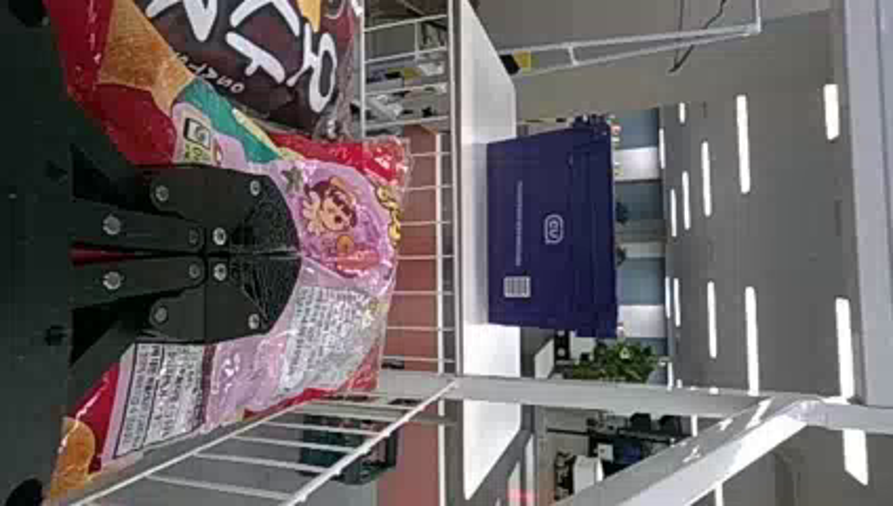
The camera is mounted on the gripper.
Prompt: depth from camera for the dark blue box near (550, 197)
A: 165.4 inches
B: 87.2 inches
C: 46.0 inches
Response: C

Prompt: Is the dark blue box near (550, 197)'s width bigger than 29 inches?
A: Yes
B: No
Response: B

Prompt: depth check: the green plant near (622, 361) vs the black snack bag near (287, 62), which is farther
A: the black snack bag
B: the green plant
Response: B

